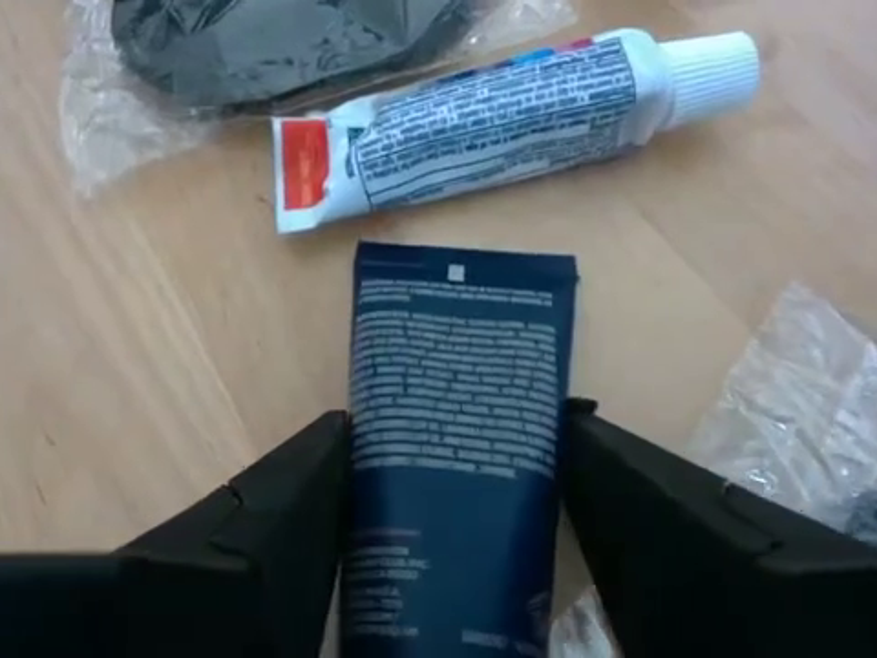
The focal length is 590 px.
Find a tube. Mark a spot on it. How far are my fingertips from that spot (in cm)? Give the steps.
Where the fingertips would meet: pixel (451, 432), depth ≈ 10.9 cm
Tube: pixel (519, 119), depth ≈ 10.6 cm
Ahead = object depth − fingertip depth = 10.6 − 10.9 = -0.3 cm
Right of the fingertips ≈ 1.2 cm
Down from the fingertips ≈ -5.7 cm
Distance = √(ahead² + right² + down²) = √((-0.3)² + 1.2² + (-5.7)²) = 5.8 cm
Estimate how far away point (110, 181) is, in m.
0.125
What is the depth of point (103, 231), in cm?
12.1
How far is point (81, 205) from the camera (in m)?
0.123
